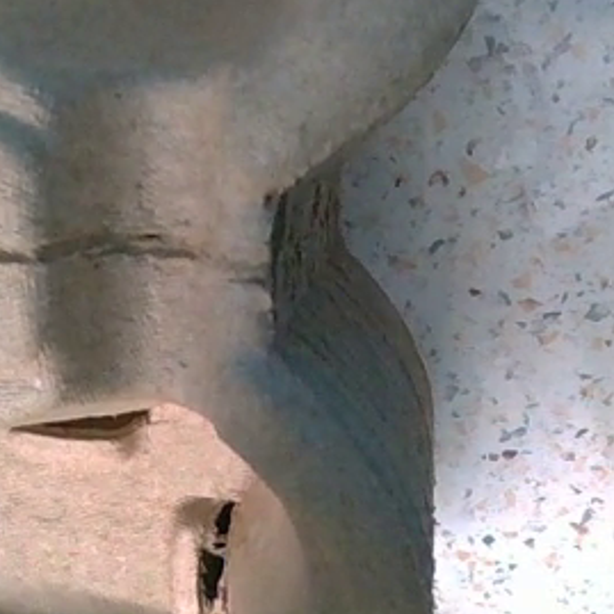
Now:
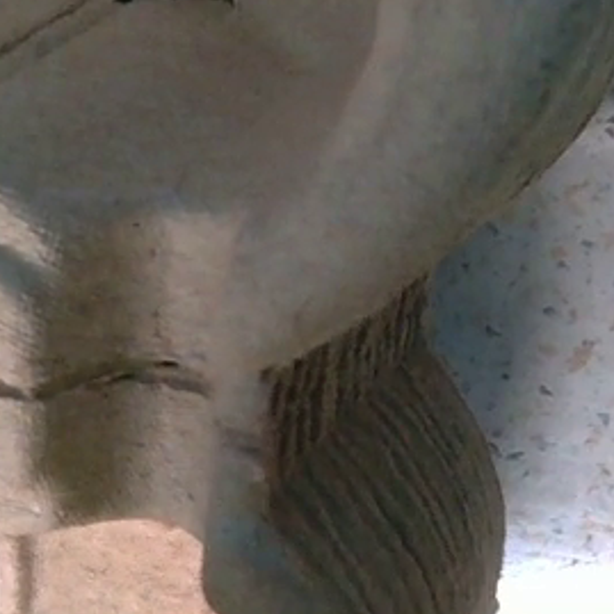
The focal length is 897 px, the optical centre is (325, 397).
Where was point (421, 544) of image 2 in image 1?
moved
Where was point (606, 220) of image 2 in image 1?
[364, 204]
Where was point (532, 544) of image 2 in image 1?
hidden
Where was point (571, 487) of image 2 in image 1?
hidden
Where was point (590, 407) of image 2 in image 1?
hidden
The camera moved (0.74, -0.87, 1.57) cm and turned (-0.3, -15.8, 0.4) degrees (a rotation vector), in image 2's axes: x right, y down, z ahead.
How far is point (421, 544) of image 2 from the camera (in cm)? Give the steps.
Same point in image 1: it moved, so can't triangulate
Depth by eye ≈ 9.0 cm
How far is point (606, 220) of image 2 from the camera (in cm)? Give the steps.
Same point in image 1: (364, 204)
Lens distortion: small
Corrected for the turn = (364, 204) rotated by (0.3, 15.8, -0.4) degrees = (620, 188)
Disparity in y = 188 − 220 = -32 px
Pixels from centre = 188 − 397 = -209 px
Depth = (focal length × move down − pixels from centre × move ahead) / disparity = (897 × (-0.87) − (-209) × 1.57) / (-32) = (-780.39 − (-328.13)) / (-32) = -452.26 / (-32) = 14.1 cm
